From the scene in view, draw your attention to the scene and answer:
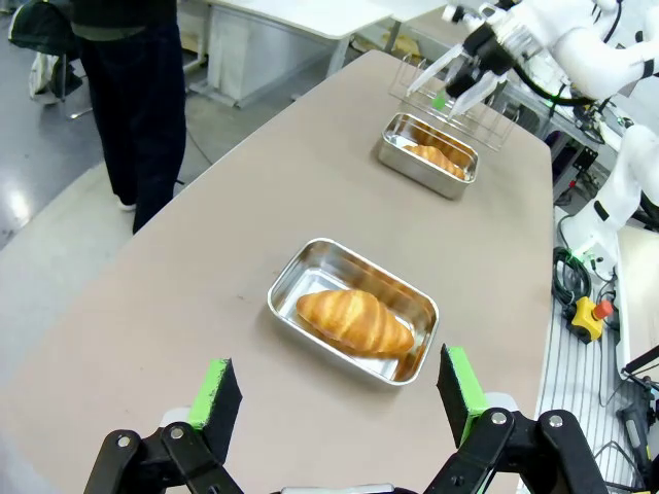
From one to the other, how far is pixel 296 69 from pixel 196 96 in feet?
2.66

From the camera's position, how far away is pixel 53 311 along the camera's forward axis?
1176 mm

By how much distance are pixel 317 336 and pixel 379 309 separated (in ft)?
0.26

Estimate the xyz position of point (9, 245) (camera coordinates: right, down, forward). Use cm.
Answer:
(-146.6, -3.2, 126.1)

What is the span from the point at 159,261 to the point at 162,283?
3.3cm

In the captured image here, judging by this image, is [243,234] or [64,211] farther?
[64,211]

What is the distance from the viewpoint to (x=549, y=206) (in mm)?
752

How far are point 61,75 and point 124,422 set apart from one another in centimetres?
209.1

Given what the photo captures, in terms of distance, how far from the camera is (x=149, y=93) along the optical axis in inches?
32.21

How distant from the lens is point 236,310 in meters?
0.44

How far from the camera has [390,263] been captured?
1.763 ft

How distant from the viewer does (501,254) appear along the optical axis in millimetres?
612

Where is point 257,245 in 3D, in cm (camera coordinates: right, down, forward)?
(-9.7, -0.9, 50.1)

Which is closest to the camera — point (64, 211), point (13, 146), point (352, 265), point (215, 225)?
point (352, 265)

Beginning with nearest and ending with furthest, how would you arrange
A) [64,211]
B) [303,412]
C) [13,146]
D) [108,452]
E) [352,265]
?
[108,452] → [303,412] → [352,265] → [64,211] → [13,146]

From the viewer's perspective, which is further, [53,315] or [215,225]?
[53,315]

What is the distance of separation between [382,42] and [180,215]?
3.33 metres

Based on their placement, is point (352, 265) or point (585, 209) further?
point (585, 209)

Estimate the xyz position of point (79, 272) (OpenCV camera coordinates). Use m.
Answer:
(-1.033, 0.082, 1.306)

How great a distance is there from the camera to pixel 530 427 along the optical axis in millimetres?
96

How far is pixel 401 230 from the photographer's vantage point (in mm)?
585

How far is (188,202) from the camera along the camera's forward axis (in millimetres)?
516

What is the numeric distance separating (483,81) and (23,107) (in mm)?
2696
